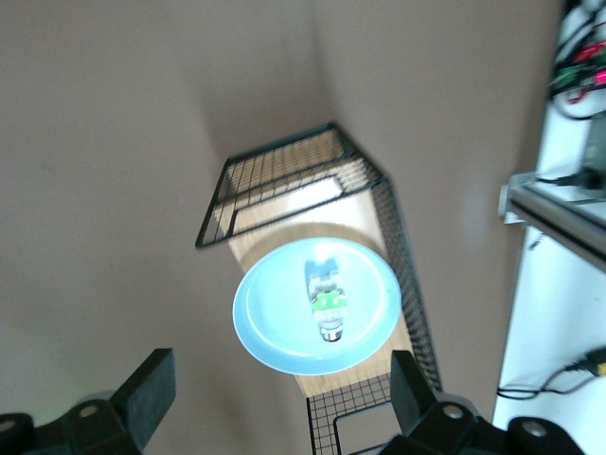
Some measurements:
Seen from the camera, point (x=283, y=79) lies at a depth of 46 centimetres.
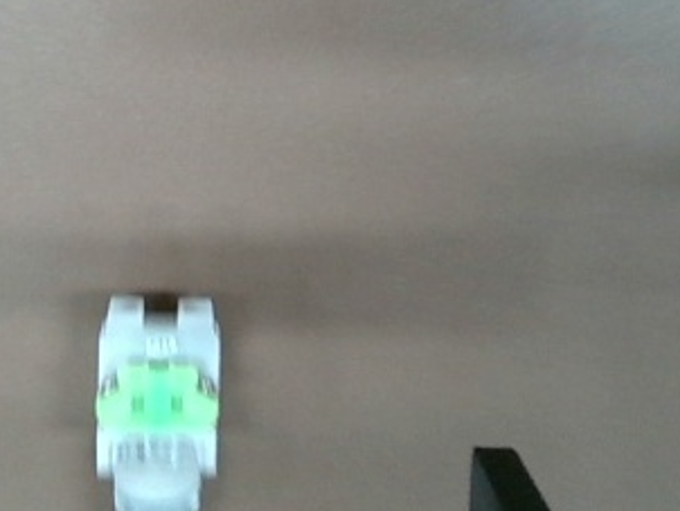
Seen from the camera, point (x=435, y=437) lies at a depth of 32 centimetres.
